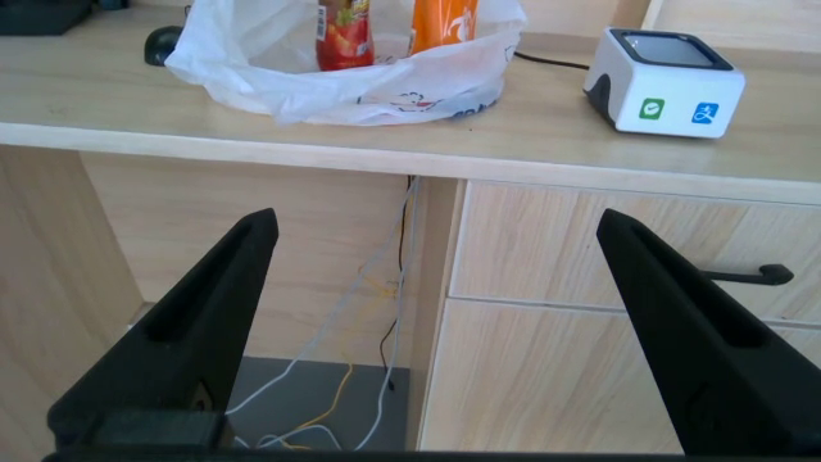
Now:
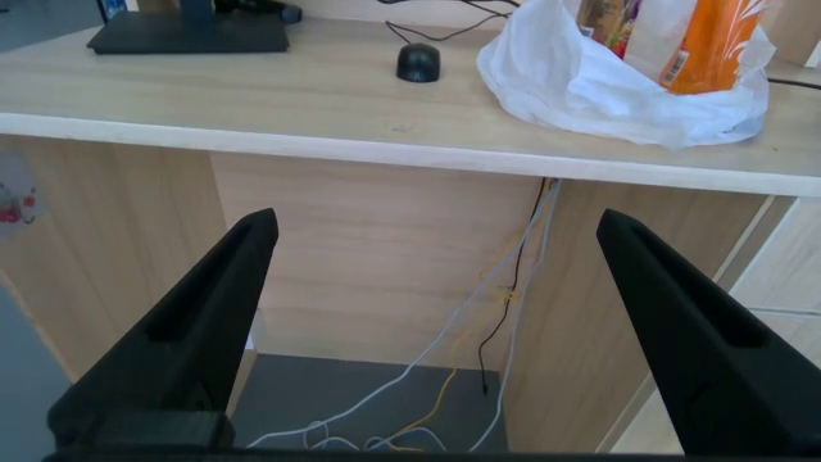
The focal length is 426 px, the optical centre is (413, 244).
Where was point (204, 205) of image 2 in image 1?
[71, 198]
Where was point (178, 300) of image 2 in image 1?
on the gripper
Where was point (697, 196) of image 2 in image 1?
[443, 183]
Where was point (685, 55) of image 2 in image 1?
[414, 34]
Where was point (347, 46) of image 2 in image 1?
[139, 32]
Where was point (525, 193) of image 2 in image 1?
[394, 186]
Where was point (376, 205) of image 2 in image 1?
[250, 199]
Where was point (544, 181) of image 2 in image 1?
[407, 173]
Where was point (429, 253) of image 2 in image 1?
[312, 248]
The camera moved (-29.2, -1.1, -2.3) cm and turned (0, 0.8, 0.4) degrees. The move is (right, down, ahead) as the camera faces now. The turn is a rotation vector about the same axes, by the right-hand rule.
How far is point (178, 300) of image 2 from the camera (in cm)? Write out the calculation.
Match in image 1: it moves with the camera, so can't triangulate
Depth by eye ≈ 8.9 cm
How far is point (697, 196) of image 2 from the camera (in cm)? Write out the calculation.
Match in image 1: (443, 183)
Lens distortion: small
Corrected for the turn = (443, 183) rotated by (0, -0.8, -0.4) degrees = (437, 183)
Disparity in x = 437 - 697 = -260 px
Pixels from centre = 437 - 413 = 24 px
Depth = (focal length · move right - pixels from centre · move ahead) / disparity = (426 · (-29.2) - 24 · (-2.3)) / (-260) = (-12439.2 - (-55.2)) / (-260) = -12384 / (-260) = 47.6 cm
